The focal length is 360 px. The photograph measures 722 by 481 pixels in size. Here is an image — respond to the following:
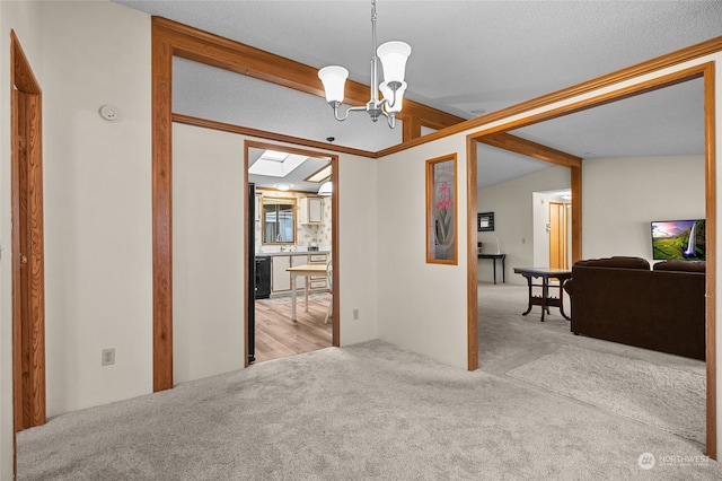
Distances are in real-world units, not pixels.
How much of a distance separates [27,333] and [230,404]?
122 centimetres

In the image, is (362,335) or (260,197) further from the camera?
(260,197)

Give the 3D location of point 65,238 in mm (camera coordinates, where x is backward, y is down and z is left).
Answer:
(-2238, -11, 1839)

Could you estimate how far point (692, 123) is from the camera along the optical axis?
452 centimetres

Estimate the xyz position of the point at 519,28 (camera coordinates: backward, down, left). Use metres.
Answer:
(-2.67, -1.57, -1.18)

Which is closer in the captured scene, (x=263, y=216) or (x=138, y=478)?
(x=138, y=478)

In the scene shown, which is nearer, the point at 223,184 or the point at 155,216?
the point at 155,216

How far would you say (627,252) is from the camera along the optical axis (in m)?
6.58

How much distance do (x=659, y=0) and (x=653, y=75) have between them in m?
0.81

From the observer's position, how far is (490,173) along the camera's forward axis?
800cm

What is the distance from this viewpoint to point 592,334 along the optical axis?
384 centimetres

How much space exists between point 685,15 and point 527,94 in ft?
4.91

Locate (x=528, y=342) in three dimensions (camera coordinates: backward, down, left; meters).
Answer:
(-3.72, 1.06, -1.73)

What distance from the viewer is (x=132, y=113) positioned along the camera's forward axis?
2449mm

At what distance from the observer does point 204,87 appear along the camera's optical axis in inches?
141

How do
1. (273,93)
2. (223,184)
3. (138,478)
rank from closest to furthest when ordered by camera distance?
(138,478)
(223,184)
(273,93)

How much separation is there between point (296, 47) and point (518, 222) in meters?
7.10

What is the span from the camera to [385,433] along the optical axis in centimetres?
198

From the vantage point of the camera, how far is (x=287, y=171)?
683cm

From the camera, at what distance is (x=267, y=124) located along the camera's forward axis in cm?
470

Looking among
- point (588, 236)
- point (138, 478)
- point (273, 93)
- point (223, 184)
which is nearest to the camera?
point (138, 478)

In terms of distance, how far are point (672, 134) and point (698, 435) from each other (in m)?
4.72

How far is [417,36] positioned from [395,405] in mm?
2699
